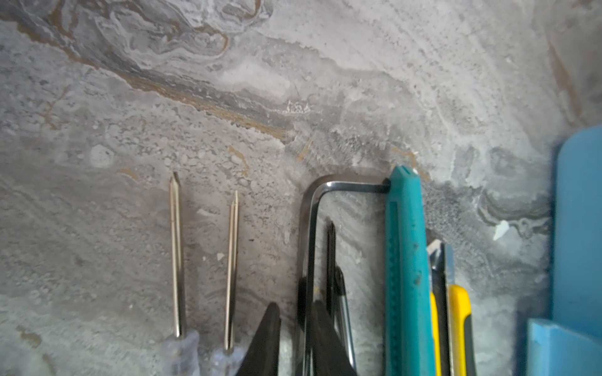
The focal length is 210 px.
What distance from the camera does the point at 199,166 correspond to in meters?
0.104

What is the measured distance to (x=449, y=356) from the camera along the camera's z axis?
0.358 ft

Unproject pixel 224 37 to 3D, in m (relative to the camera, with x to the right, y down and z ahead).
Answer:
(-0.036, -0.074, 0.106)

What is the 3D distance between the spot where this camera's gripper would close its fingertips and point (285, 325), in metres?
0.019

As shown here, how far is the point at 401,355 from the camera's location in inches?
3.68

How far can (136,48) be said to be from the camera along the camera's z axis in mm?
101

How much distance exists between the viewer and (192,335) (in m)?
0.100

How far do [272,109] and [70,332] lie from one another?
0.137 metres

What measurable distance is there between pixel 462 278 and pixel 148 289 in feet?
0.548

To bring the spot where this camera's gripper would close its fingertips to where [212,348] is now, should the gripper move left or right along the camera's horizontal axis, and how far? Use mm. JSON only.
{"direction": "left", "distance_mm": 40}

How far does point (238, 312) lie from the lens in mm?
106

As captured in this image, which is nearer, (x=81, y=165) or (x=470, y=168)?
(x=81, y=165)

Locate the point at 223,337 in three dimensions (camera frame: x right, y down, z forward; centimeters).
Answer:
(-3.5, 6.7, 10.5)

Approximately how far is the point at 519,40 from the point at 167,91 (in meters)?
0.202

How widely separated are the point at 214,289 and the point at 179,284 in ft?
0.055

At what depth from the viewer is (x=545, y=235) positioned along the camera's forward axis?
0.417 feet

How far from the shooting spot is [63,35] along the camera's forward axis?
0.320 ft

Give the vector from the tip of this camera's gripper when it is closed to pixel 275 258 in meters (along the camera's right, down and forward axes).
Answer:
(-0.009, -0.020, 0.014)

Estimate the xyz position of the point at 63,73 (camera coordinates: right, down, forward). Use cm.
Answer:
(-10.7, -5.3, 9.7)

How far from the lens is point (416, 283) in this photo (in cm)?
9.0

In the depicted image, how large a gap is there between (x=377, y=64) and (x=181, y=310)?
155 mm

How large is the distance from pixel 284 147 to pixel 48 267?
0.121 meters

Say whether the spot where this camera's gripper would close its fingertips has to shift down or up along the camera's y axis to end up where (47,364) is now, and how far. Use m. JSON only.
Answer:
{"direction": "down", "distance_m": 0.022}

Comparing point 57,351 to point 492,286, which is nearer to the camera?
point 57,351

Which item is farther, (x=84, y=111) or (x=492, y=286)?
(x=492, y=286)
